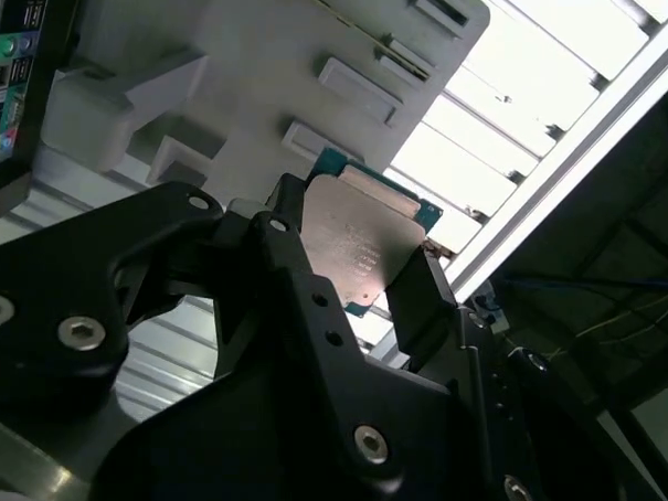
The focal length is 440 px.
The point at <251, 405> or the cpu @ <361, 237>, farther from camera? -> The cpu @ <361, 237> is deeper.
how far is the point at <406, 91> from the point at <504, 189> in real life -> I'd say 11.0 centimeters.
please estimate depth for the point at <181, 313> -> It's roughly 39.9 centimeters from the lens.
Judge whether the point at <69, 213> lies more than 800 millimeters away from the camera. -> No.
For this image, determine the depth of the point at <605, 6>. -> Somewhere near 27.3 centimeters.
